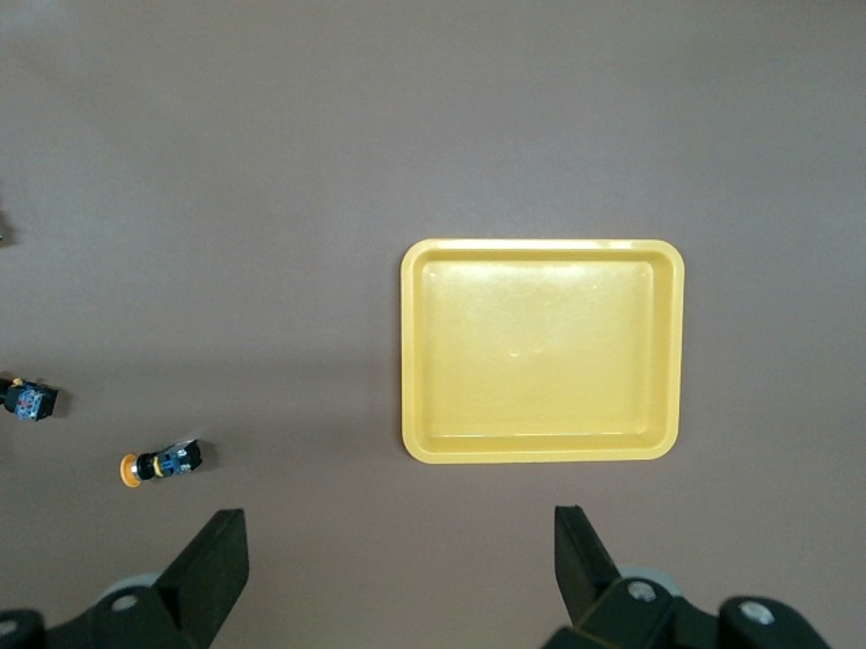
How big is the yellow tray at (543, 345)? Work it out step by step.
True size: about 33.0 cm
Edges: (402, 350), (679, 350)
Apparent size = 679 - 402 = 277 px
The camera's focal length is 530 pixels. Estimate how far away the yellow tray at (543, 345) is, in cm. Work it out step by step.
Distance = focal length * true size / apparent size = 530 * 33.0 / 277 = 63.1 cm
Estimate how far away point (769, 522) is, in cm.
67.0
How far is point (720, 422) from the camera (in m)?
0.66
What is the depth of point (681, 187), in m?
0.63
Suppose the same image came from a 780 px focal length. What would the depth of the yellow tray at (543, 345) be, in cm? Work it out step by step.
Distance = focal length * true size / apparent size = 780 * 33.0 / 277 = 92.9 cm
